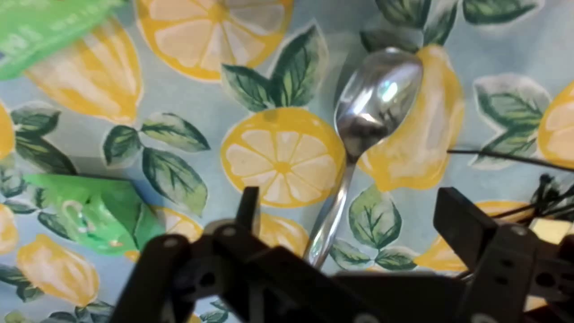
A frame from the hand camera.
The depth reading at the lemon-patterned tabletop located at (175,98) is 0.192 m.
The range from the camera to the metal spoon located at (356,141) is 0.183 m.
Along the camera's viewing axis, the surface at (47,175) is 0.209 m out.
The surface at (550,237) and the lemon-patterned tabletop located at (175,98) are 0.255 m apart.
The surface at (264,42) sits 0.171 m from the camera.
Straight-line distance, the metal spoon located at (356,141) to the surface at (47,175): 0.194 m.
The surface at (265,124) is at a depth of 0.197 m.
